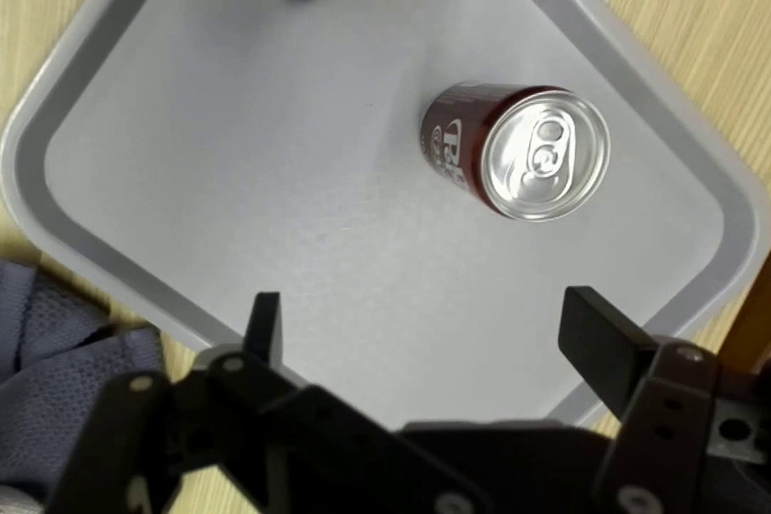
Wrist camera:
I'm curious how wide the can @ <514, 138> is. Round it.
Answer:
The real-world width of the can @ <514, 138> is close to 5cm.
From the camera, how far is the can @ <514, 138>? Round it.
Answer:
From where the picture was taken, the can @ <514, 138> is about 21cm away.
